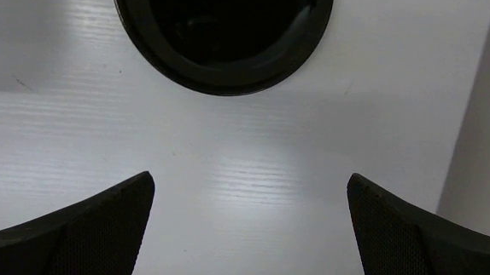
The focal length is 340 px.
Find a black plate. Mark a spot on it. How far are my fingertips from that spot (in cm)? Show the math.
Where the fingertips would meet: at (249, 180), depth: about 14.9 cm
Black plate: at (227, 12), depth: about 23.7 cm
Ahead = object depth - fingertip depth = 23.7 - 14.9 = 8.8 cm
Right of the fingertips: about -1.9 cm
Down from the fingertips: about -10.8 cm
Total distance = sqrt(ahead^2 + right^2 + down^2) = sqrt(8.8^2 + (-1.9)^2 + (-10.8)^2) = 14.1 cm
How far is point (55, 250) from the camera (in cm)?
8.0
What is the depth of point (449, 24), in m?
0.28
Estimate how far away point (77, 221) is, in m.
0.09
